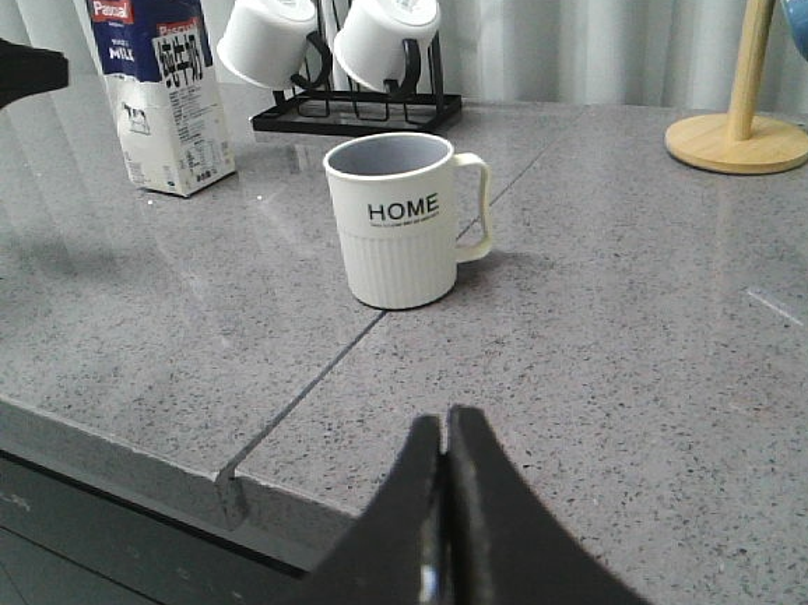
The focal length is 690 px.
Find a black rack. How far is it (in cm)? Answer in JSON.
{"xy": [325, 111], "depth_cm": 85.4}
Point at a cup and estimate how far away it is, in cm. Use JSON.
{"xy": [393, 185], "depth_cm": 40.4}
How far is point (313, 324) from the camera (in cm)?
45.1
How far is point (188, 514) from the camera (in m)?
0.365
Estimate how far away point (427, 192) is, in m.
0.415
